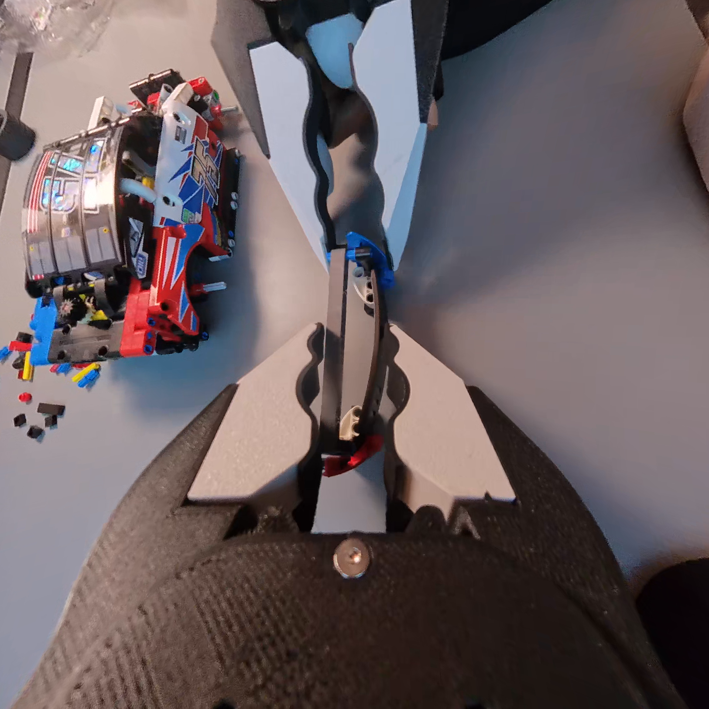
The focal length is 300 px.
Q: Is the plastic bag at 50,27 less than 20 cm away from where the picture was taken? Return a boolean.
A: False
Q: Need the closer of the long black Lego sub-assembly at 334,345 and the spot at 53,210 to the camera.
A: The long black Lego sub-assembly at 334,345.
Q: Need depth of the black tyre at 13,134 from the camera.
A: Roughly 30.6 cm.
Q: what is distance of the spot at 324,160 to the camera
A: Roughly 17.0 cm.
Q: In the actual world, the plastic bag at 50,27 is how far from the black tyre at 13,134?
A: Roughly 13.1 cm.
Q: How much further from the camera does the spot at 641,108 appear to be than the spot at 698,434?
A: Roughly 3.5 cm.
Q: Estimate the camera's range to the spot at 55,287.
A: Roughly 18.0 cm.
